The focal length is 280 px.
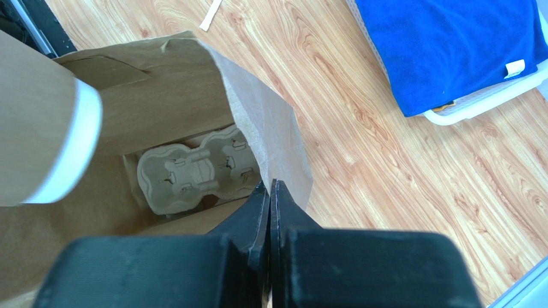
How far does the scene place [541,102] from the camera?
549 mm

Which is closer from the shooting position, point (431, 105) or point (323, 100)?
point (431, 105)

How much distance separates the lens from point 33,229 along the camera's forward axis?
26.9cm

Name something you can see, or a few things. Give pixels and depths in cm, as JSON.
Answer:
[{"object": "worktop", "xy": [360, 141], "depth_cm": 50.9}]

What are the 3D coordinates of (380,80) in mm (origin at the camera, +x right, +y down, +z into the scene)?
(211, -139, 528)

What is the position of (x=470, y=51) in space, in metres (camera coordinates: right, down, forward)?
(0.308, -0.156, 0.420)

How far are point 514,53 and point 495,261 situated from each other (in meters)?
0.364

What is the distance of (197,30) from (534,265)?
2.490 feet

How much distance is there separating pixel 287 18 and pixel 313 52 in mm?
85

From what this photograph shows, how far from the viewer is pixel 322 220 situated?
0.484 meters

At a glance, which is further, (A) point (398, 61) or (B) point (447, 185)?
(B) point (447, 185)

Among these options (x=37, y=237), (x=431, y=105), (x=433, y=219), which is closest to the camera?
(x=37, y=237)

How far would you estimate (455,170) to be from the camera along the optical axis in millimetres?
516

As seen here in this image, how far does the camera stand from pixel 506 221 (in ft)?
1.676

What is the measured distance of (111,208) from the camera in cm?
37.7

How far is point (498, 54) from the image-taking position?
432 millimetres

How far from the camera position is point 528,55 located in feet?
1.460

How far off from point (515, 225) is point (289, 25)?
0.568m
